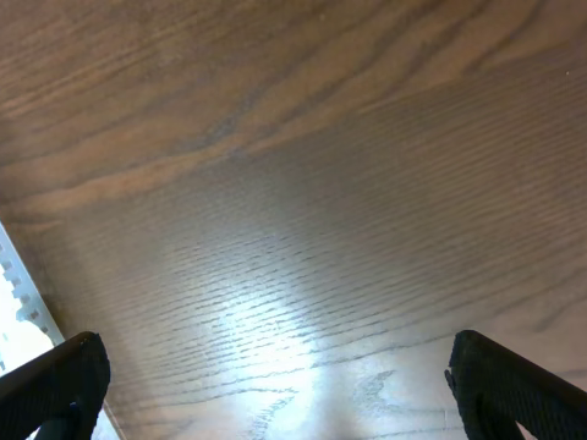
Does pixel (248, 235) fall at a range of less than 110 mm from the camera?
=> No
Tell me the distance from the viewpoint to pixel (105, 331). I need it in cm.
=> 29.5 cm
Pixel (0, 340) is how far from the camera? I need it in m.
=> 0.246 m
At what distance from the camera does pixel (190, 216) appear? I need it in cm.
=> 26.9 cm
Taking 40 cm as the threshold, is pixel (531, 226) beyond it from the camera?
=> No
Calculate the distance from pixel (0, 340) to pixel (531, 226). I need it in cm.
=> 35.0 cm
